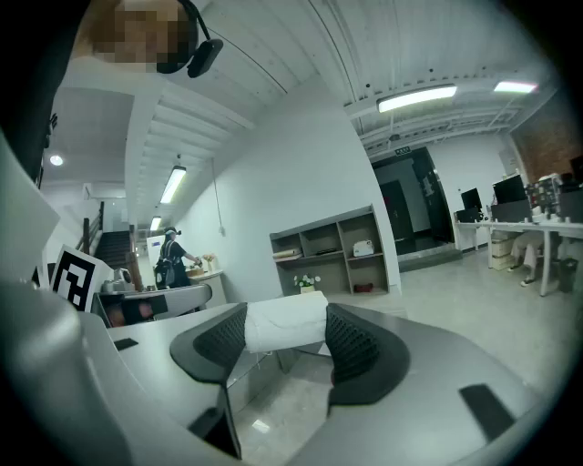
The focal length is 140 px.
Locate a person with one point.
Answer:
[167,258]

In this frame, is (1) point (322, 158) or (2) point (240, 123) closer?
(1) point (322, 158)

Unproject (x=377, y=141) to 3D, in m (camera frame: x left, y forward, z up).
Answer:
(-1.741, 2.149, 1.863)

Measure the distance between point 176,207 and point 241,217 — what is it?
2.82m

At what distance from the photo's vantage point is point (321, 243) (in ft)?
3.53

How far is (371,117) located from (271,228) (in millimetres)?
2300

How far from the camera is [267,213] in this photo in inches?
52.57

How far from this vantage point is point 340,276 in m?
1.01

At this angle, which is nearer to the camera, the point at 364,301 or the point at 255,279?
the point at 364,301

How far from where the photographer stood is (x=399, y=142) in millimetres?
1992

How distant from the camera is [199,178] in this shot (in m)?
2.09

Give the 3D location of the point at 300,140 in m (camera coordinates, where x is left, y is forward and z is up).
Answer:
(-0.088, 1.091, 0.849)

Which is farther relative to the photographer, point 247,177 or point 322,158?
point 247,177

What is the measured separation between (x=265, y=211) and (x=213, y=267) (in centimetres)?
133.4

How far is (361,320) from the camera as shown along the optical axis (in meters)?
0.07

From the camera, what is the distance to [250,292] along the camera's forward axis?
1.56 metres

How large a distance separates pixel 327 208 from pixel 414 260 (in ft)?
9.62

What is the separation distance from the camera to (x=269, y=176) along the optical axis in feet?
4.25
